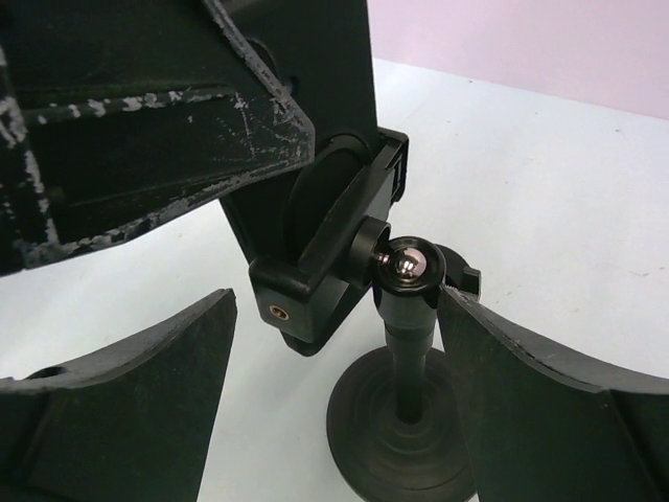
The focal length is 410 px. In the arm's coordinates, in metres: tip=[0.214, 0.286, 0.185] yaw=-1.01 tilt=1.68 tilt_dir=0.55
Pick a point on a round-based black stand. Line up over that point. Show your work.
Round-based black stand: pixel (398, 447)
Spot straight below the gripper: (335, 300)
Offset right in the image ≈ 0.027 m
Offset up in the image ≈ 0.003 m
Image right, in the arm's axes = (cos(yaw), sin(yaw)) = (cos(-1.01), sin(-1.01)) = (0.532, -0.847)
Image up, in the arm's axes = (-sin(yaw), cos(yaw)) = (0.847, 0.532)
Move = offset right × image right + offset up × image up = 0.027 × (0.532, -0.847) + 0.003 × (0.847, 0.532) = (0.017, -0.021) m
Target = tip + move = (0.214, 0.286) + (0.017, -0.021) = (0.231, 0.265) m
Distance to move = √(0.017² + (-0.021)²) = 0.027 m
Lined up already (within 0.02 m)? 0.027 ≥ 0.02, so no
